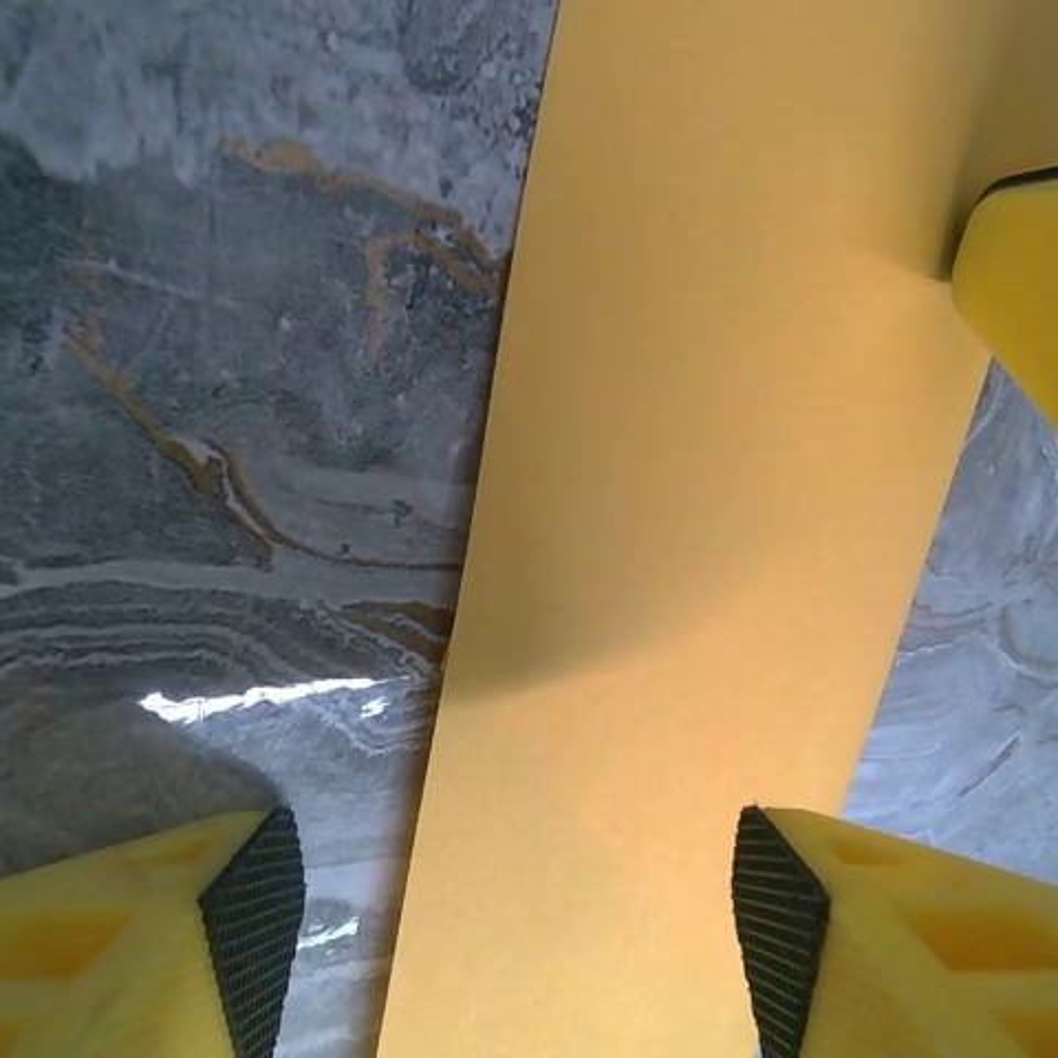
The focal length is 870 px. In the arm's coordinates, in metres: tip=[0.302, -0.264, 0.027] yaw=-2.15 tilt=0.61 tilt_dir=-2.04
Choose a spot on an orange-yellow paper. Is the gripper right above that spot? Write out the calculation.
Orange-yellow paper: at (741, 364)
Going straight down, the gripper lands at: (446, 783)
Offset right in the picture: about 0.044 m
Offset up in the picture: about 0.046 m
Picture right, in the arm's axes = (cos(yaw), sin(yaw)) = (cos(-2.15), sin(-2.15)) = (-0.547, -0.837)
Picture up, in the arm's axes = (-sin(yaw), cos(yaw)) = (0.837, -0.547)
Move = offset right * picture right + offset up * picture up = 0.044 * (-0.547, -0.837) + 0.046 * (0.837, -0.547) = (0.014, -0.062) m
Goal = tip + move = (0.302, -0.264) + (0.014, -0.062) = (0.316, -0.326) m
Distance to move = sqrt(0.014^2 + (-0.062)^2) = 0.064 m
Lined up (within 0.02 m)? 0.064 >= 0.02, so no
